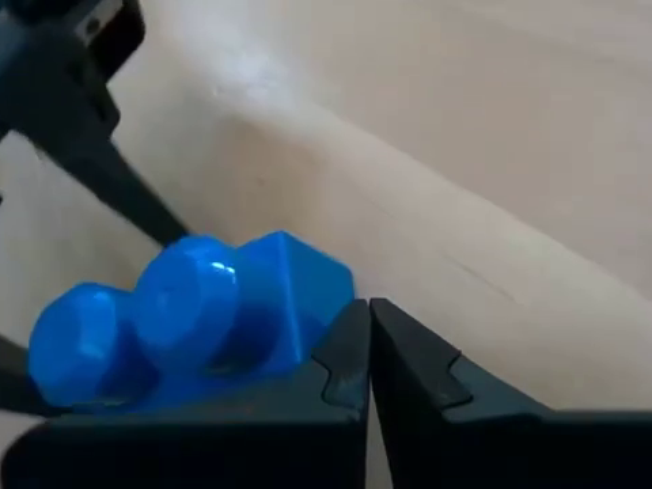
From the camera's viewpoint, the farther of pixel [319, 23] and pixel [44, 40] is pixel [319, 23].
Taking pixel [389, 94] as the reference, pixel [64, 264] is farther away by 6 cm.
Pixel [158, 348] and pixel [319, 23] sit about 14 cm from each other.
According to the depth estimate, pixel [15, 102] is 11 cm from the camera.
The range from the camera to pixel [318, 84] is 16 cm.
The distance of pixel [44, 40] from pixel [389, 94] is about 10 cm.
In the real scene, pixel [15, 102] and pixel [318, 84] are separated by 9 cm, point to point.
